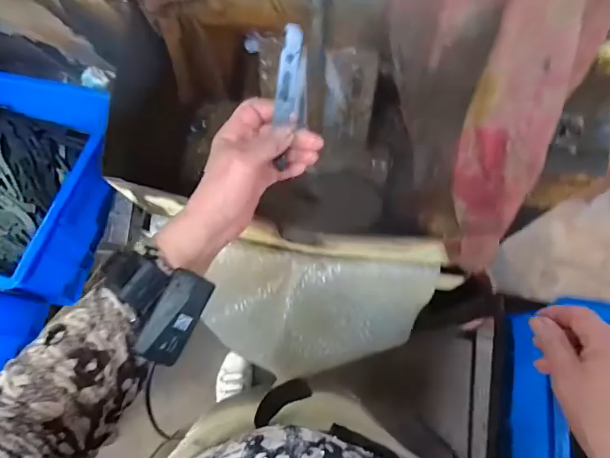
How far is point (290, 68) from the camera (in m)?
0.38
